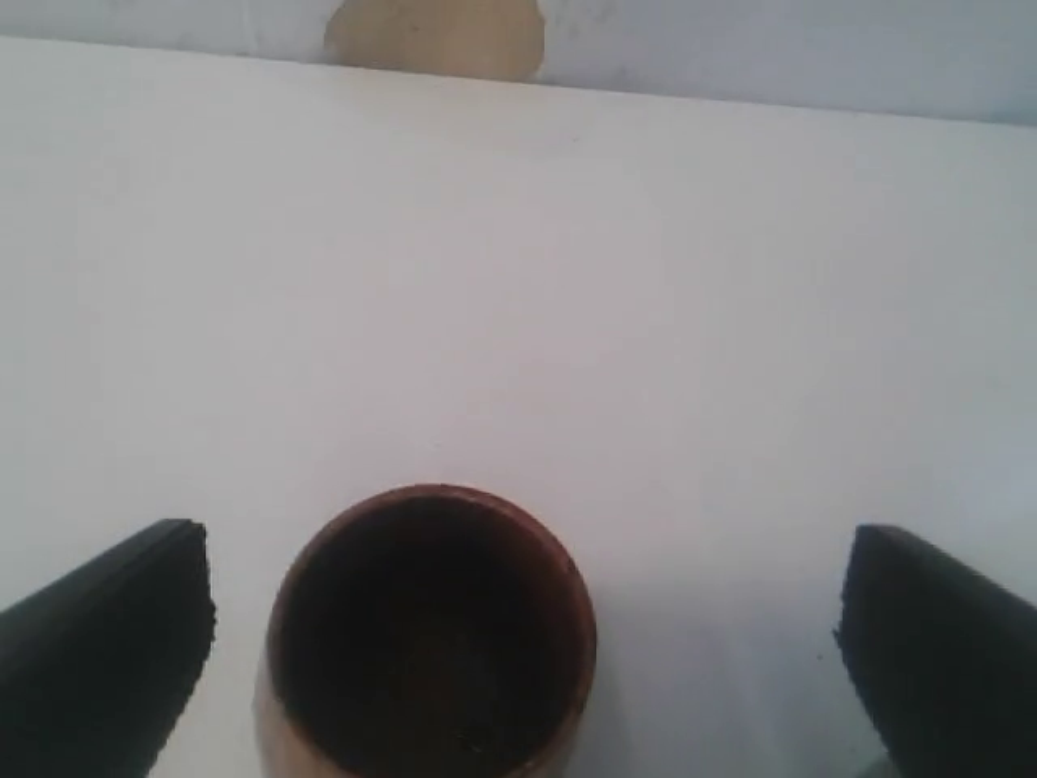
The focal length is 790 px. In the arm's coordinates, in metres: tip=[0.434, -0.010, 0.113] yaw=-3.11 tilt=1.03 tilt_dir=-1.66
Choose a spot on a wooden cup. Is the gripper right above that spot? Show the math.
Wooden cup: pixel (428, 650)
Going straight down, the gripper lands at: (431, 747)
Offset right in the picture ~ -0.002 m
Offset up in the picture ~ 0.024 m
Picture right, in the arm's axes = (cos(yaw), sin(yaw)) = (cos(-3.11), sin(-3.11)) = (-1.000, -0.032)
Picture up, in the arm's axes = (-sin(yaw), cos(yaw)) = (0.032, -1.000)
Move = offset right * picture right + offset up * picture up = -0.002 * (-1.000, -0.032) + 0.024 * (0.032, -1.000) = (0.003, -0.024) m
New position = tip + move = (0.434, -0.010) + (0.003, -0.024) = (0.437, -0.034) m
Distance to move = sqrt(0.003**2 + (-0.024)**2) = 0.024 m
Lined up (within 0.02 m)? 0.024 >= 0.02, so no
